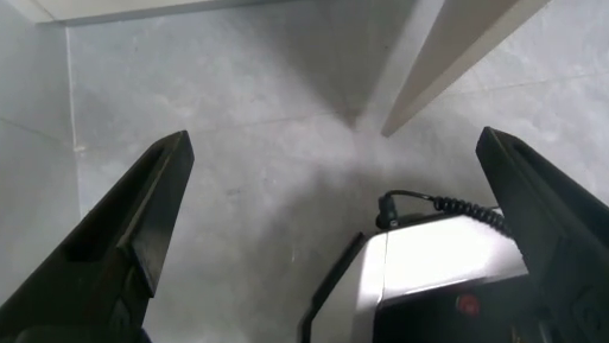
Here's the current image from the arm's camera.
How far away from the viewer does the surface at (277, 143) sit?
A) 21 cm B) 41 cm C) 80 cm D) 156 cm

C

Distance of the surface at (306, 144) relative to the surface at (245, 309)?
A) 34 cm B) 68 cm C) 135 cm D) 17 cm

A

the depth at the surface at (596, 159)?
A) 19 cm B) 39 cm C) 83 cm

C

